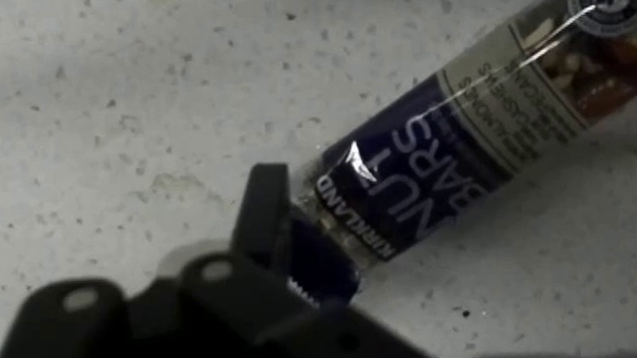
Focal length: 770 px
Question: Please determine how far apart the surface at (288, 2) and the surface at (107, 165) are. Round it.
Answer: approx. 8 cm

Question: Can you tell if the surface at (107, 165) is closer to the camera than the surface at (288, 2)? True or false?
Answer: false

Question: How much distance separates the camera from the surface at (464, 353)? Round it.
Answer: approx. 25 cm

Question: What depth does the camera see the surface at (586, 196) at? Round it.
Answer: approx. 21 cm

Question: Compute the depth of the surface at (361, 291) in camera coordinates. Round it.
Answer: approx. 24 cm

